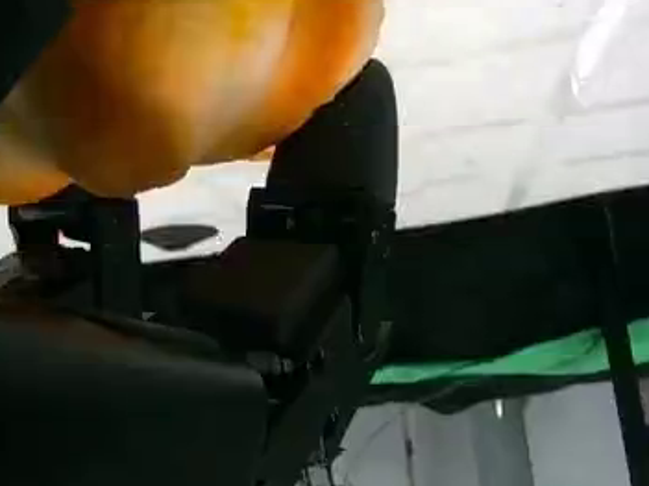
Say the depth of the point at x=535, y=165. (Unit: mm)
394 millimetres
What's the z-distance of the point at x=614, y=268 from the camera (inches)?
29.1 inches
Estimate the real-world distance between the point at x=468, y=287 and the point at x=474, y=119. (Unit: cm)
42.1 centimetres
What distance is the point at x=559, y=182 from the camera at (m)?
0.436 metres
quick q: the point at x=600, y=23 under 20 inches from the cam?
Yes
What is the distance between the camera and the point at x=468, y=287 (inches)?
28.3 inches
